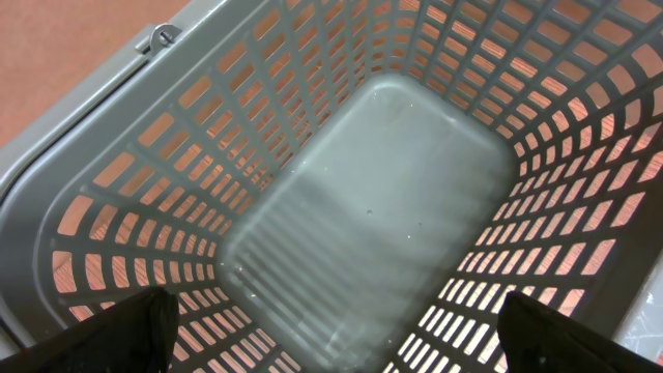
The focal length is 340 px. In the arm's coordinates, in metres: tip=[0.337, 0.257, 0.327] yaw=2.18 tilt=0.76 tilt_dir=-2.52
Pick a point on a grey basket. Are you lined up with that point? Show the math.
Grey basket: pixel (171, 192)
Where the gripper would land if lowered vertically: (334, 297)
Offset right in the picture ~ -0.119 m
Offset up in the picture ~ 0.073 m
Picture right, in the arm's axes = (cos(yaw), sin(yaw)) = (cos(2.18), sin(2.18)) = (-0.572, 0.820)
Picture up, in the arm's axes = (-sin(yaw), cos(yaw)) = (-0.820, -0.572)
Move = offset right * picture right + offset up * picture up = -0.119 * (-0.572, 0.820) + 0.073 * (-0.820, -0.572) = (0.008, -0.139) m
Goal = tip + move = (0.337, 0.257) + (0.008, -0.139) = (0.345, 0.118) m
Length of the move = sqrt(0.008**2 + (-0.139)**2) = 0.139 m
Lined up (within 0.02 m)? 0.139 >= 0.02, so no
